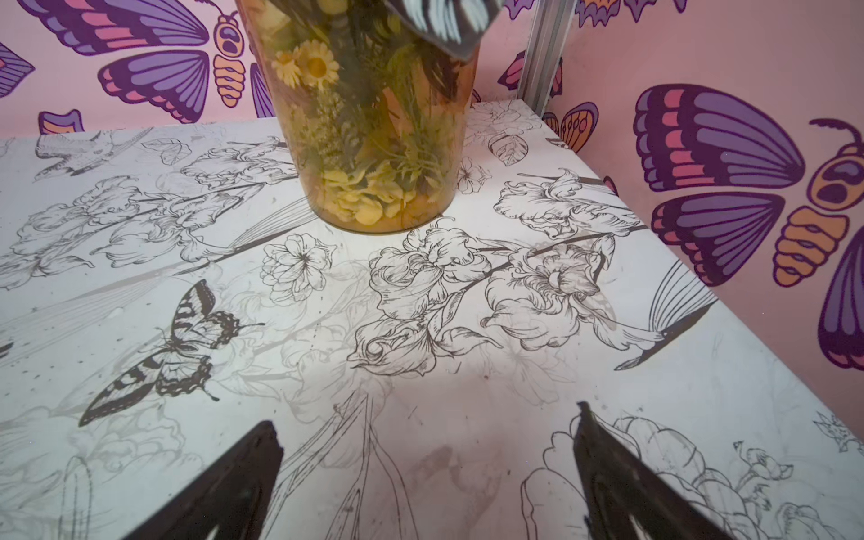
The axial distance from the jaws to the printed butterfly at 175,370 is 7cm.
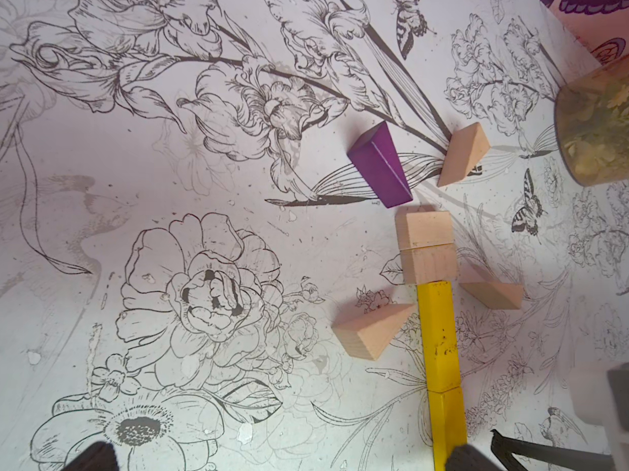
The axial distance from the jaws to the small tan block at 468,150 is 28cm.
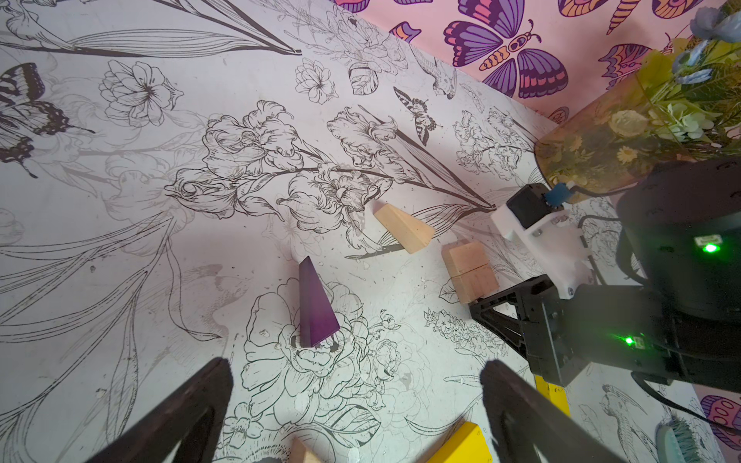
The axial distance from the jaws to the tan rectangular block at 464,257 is 20cm.
